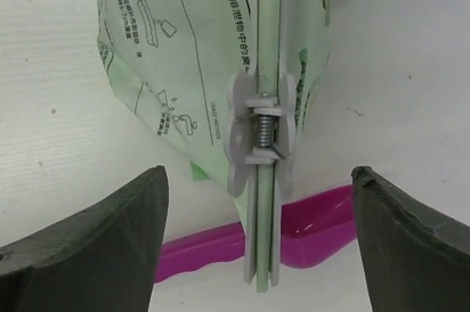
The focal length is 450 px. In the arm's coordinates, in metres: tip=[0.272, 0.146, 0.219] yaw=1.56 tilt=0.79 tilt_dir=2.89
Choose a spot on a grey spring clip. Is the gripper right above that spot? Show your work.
Grey spring clip: pixel (262, 137)
Spot straight below the gripper: (251, 169)
Offset right in the picture ≈ 0.003 m
Offset up in the picture ≈ 0.013 m
Picture right, in the arm's axes = (cos(yaw), sin(yaw)) = (cos(1.56), sin(1.56)) = (0.011, 1.000)
Picture up, in the arm's axes = (-sin(yaw), cos(yaw)) = (-1.000, 0.011)
Move = offset right × picture right + offset up × picture up = 0.003 × (0.011, 1.000) + 0.013 × (-1.000, 0.011) = (-0.013, 0.003) m
Goal = tip + move = (0.272, 0.146) + (-0.013, 0.003) = (0.259, 0.149) m
Distance to move = √((-0.013)² + 0.003²) = 0.013 m
Lined up (within 0.02 m)? 0.013 < 0.02, so yes
